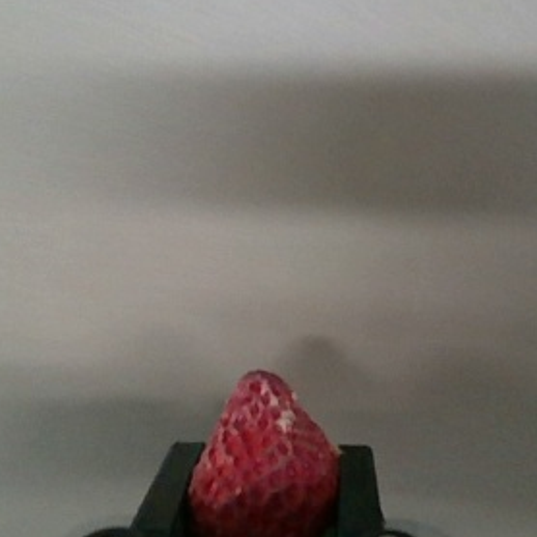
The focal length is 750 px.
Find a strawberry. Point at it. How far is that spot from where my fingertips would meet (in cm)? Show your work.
Where the fingertips would meet: at (268, 488), depth ≈ 16.4 cm
Strawberry: at (265, 468), depth ≈ 13.6 cm
Forward = object depth - fingertip depth = 13.6 - 16.4 = -2.8 cm
Right of the fingertips ≈ 0.1 cm
Down from the fingertips ≈ -1.4 cm
Total distance = sqrt(forward^2 + right^2 + down^2) = sqrt((-2.8)^2 + 0.1^2 + (-1.4)^2) = 3.1 cm
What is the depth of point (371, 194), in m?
0.161
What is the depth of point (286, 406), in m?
0.146
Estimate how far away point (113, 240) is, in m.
0.169
